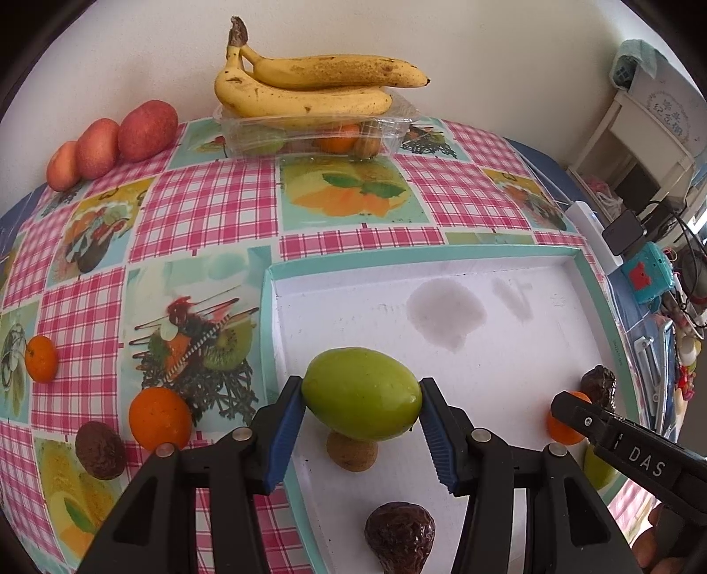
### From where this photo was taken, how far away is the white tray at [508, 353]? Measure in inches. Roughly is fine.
roughly 7 in

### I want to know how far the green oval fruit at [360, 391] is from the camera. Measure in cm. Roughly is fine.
roughly 9 cm

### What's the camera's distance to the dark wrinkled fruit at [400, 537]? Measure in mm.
roughly 89 mm

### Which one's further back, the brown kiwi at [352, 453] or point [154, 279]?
point [154, 279]

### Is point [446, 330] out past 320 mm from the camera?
no

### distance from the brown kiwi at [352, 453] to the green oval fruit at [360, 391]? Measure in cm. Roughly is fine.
roughly 4 cm

